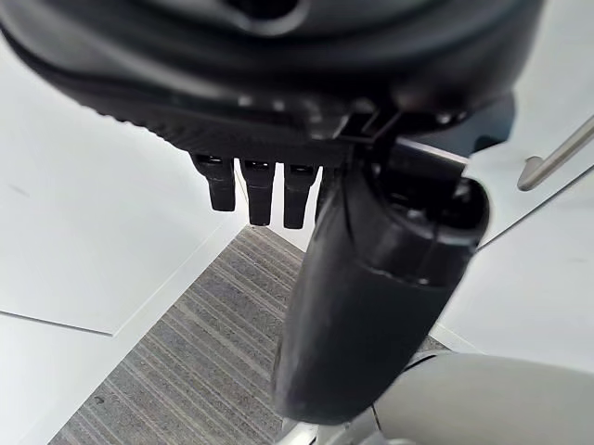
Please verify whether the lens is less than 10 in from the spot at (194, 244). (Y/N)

N

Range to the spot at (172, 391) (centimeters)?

~63.7 cm

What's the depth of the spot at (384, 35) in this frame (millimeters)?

~40 mm

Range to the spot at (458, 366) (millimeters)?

~114 mm

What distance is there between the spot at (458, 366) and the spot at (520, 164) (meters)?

~0.146 m

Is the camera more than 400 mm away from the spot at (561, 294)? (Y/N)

N

